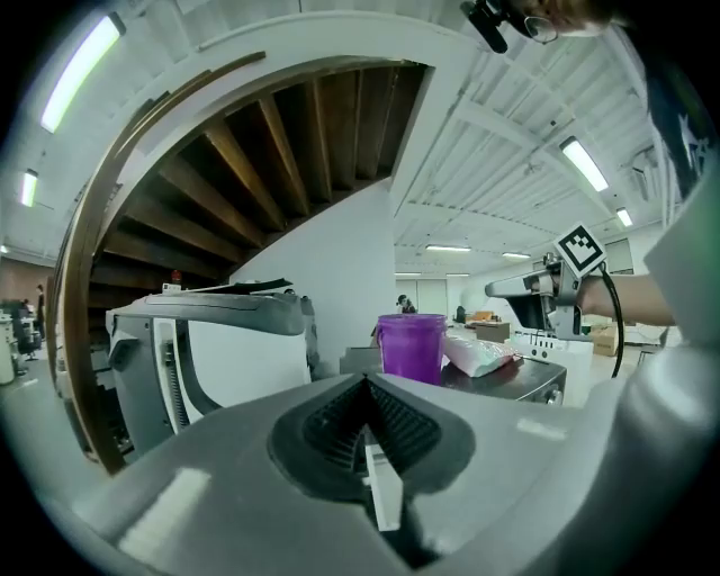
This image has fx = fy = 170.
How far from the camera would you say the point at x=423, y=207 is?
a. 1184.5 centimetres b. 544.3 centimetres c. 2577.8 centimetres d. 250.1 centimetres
d
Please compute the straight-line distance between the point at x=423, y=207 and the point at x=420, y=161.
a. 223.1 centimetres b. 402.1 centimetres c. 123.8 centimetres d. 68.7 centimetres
c
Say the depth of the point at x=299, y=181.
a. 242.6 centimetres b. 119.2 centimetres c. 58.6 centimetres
b
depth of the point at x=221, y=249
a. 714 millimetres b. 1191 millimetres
b
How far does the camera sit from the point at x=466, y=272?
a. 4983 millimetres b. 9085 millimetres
a
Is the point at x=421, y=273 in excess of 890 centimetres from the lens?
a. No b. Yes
a
